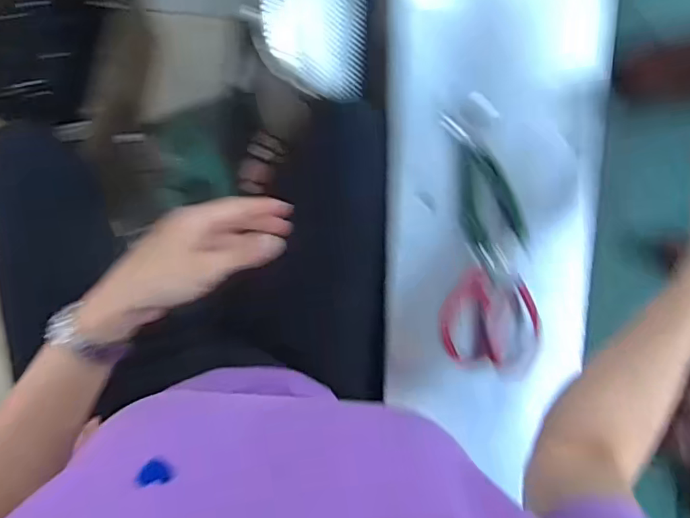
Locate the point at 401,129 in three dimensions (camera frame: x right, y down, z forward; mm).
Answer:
(60, -137, 563)

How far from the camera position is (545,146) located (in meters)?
0.588

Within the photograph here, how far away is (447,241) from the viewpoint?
0.587 m

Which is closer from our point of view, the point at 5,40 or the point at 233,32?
the point at 5,40

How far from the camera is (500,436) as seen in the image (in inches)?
22.96

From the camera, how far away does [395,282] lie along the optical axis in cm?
58.0

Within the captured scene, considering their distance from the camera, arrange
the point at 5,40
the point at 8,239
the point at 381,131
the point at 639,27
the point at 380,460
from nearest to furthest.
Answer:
the point at 380,460
the point at 381,131
the point at 639,27
the point at 8,239
the point at 5,40

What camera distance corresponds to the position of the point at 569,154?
0.599 metres

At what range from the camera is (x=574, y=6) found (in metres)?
0.588

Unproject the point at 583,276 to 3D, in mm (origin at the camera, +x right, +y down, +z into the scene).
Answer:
(271, 20, 613)

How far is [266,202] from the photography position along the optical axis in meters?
0.437

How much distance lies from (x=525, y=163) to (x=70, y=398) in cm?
49.1

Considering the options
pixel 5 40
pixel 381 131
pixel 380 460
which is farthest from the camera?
pixel 5 40

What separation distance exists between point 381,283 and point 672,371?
10.58 inches

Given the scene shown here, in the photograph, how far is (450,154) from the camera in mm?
573

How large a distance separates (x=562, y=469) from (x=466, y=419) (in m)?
0.171

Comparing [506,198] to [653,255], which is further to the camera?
[653,255]

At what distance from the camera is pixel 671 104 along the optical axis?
663mm

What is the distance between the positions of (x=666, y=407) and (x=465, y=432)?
0.199 m

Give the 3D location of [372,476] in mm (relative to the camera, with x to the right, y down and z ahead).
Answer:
(14, 111, 269)

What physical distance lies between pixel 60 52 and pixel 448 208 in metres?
0.799

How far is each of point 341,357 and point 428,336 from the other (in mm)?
105

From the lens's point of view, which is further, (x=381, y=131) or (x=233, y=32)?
(x=233, y=32)
